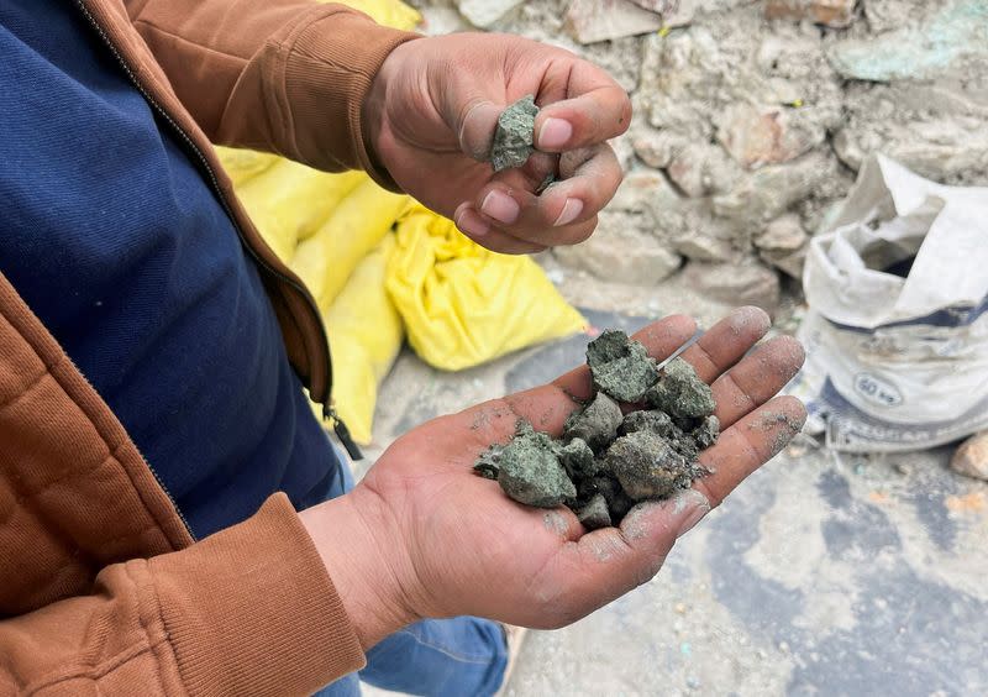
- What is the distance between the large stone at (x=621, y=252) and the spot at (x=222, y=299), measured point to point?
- That's roughly 122.5 cm.
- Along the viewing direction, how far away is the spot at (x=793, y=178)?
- Its depth is about 174.3 cm.
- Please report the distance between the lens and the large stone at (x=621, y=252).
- Somewhere near 195.6 cm.
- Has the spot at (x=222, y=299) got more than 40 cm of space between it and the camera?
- Yes.
